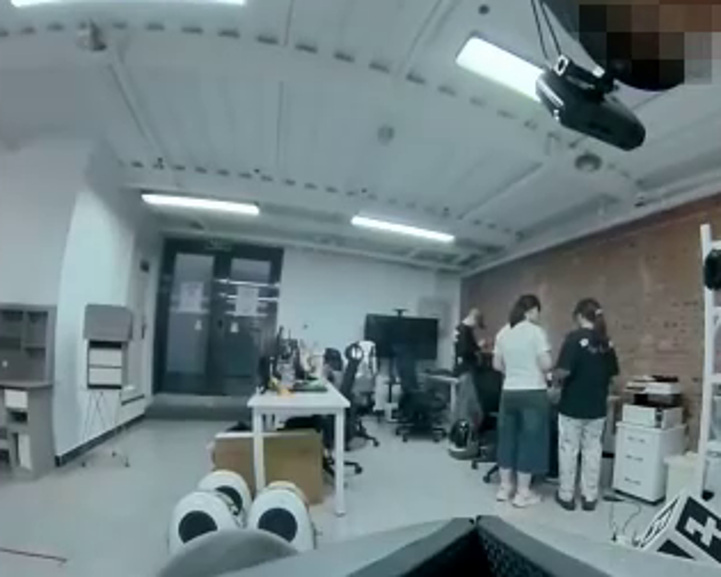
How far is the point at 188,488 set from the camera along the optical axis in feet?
8.26

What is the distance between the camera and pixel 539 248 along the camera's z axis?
13.355 feet

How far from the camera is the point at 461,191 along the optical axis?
3.81 meters

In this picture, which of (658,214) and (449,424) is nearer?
(658,214)

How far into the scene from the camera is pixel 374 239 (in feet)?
17.38

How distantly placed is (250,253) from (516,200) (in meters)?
4.03

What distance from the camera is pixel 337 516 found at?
208.8cm

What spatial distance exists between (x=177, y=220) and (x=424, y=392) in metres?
4.28

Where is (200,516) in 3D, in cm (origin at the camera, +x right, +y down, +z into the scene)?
(-79.6, 98.3, 140.9)

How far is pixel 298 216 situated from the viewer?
4.85 m

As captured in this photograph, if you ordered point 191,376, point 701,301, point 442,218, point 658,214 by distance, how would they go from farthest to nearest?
point 191,376, point 442,218, point 658,214, point 701,301

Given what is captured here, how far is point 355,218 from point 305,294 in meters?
1.98

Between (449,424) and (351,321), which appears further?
(351,321)

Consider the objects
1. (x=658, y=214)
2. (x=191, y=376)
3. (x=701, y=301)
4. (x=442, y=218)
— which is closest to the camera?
(x=701, y=301)

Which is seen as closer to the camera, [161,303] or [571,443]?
[571,443]

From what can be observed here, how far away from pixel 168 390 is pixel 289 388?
378.3 centimetres

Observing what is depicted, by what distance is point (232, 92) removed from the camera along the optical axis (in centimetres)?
267.6

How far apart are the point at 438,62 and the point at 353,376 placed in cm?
241.3

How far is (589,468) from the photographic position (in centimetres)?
189.5

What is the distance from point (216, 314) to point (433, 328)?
11.342ft

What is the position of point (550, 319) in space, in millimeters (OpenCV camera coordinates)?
(2284, 337, 3767)

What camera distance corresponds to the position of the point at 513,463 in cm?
214.3

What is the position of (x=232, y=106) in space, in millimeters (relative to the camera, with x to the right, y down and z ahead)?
(-1105, -1488, 2857)
